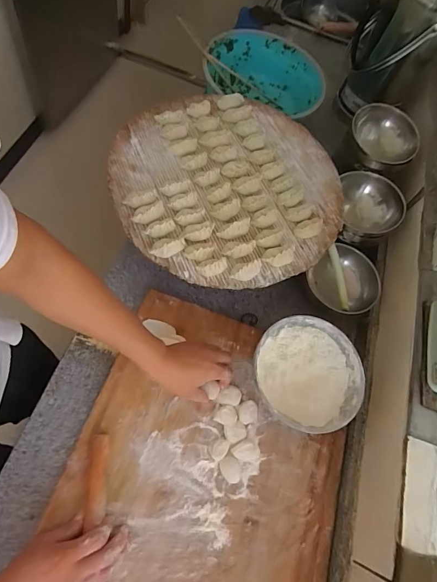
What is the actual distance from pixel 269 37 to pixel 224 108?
0.951 feet

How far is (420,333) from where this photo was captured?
1.856 feet

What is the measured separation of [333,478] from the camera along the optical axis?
58.4 cm

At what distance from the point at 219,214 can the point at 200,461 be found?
385 mm

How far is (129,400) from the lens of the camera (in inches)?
22.51

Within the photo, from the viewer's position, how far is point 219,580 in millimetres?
507

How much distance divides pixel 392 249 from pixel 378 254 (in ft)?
0.13

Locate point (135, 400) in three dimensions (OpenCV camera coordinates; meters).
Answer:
(-0.130, 0.168, 0.572)

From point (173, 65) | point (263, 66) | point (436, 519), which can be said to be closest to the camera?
point (436, 519)

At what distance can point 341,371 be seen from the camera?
599mm

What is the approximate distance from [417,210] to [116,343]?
0.62 metres

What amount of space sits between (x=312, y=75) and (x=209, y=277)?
0.62 m

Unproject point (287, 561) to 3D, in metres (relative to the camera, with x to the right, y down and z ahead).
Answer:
(0.094, 0.374, 0.531)

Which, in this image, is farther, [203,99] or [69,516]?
[203,99]

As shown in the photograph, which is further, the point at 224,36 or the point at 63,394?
the point at 224,36

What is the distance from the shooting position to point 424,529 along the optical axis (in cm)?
45.9

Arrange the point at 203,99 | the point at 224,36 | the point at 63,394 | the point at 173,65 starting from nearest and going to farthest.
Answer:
1. the point at 63,394
2. the point at 203,99
3. the point at 224,36
4. the point at 173,65

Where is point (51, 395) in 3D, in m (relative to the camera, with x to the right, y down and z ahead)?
(-0.264, 0.163, 0.575)

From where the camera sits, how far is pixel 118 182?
60.7cm

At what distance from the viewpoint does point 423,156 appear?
0.71m

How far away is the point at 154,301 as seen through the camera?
0.64 meters

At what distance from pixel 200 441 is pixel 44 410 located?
0.807ft

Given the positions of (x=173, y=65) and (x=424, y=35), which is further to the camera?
(x=173, y=65)
